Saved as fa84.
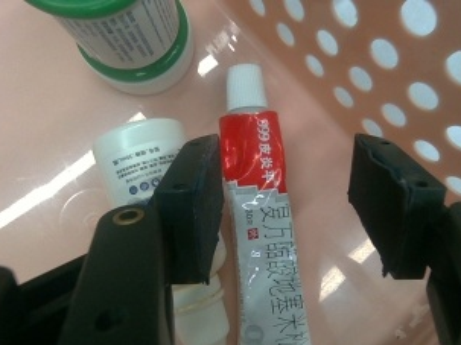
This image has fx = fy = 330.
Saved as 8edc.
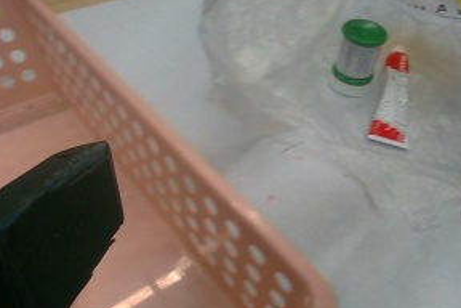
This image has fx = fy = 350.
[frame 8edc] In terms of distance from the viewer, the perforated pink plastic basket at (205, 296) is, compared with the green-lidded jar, closer.
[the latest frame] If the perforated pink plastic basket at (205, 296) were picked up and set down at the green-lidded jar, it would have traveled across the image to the right.
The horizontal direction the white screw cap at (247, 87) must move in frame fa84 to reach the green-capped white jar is left.
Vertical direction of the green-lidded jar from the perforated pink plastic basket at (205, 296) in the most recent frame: up
